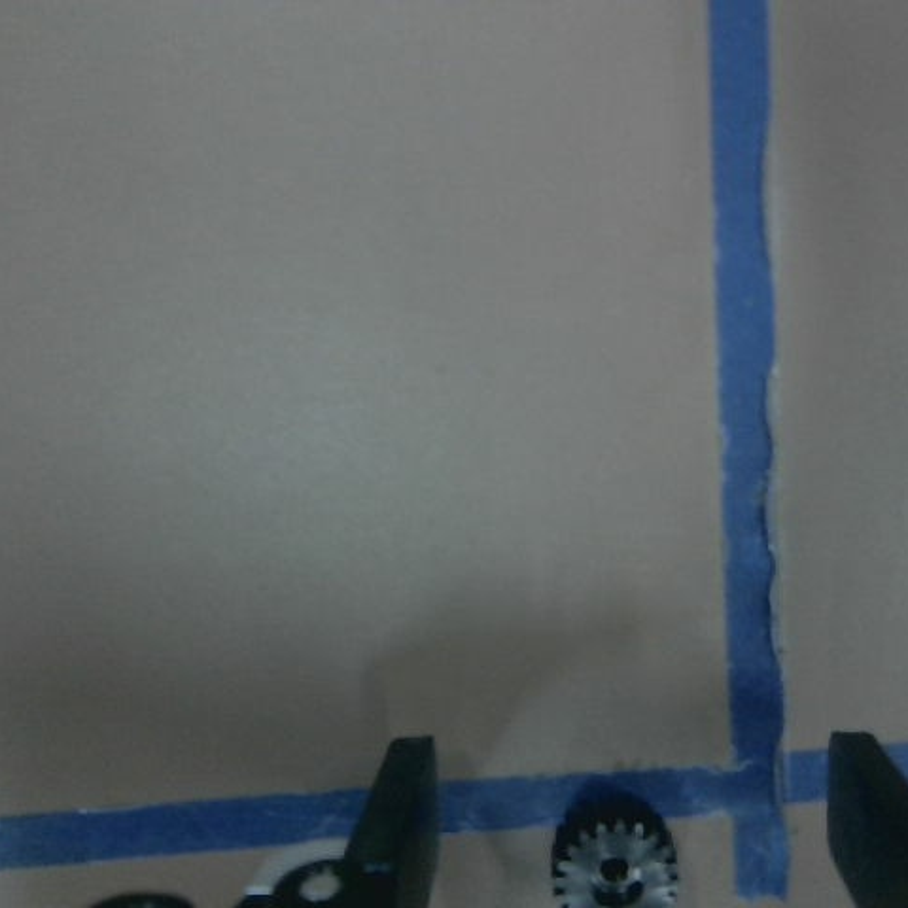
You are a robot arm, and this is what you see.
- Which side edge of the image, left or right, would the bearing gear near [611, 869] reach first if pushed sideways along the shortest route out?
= right
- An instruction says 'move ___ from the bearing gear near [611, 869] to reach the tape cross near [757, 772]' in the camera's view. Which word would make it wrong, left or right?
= left
